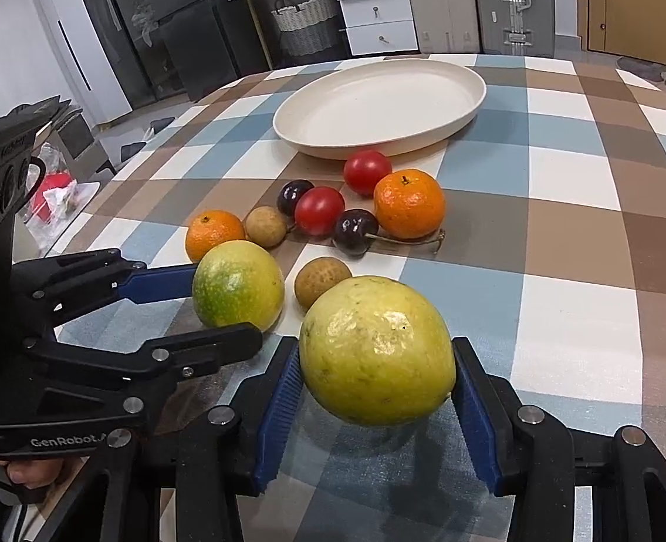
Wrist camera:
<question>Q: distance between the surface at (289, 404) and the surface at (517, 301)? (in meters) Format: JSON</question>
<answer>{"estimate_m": 0.121}</answer>
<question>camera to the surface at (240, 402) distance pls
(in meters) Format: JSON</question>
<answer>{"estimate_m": 0.088}</answer>
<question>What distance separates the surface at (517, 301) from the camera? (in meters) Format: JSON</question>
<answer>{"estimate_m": 0.159}</answer>
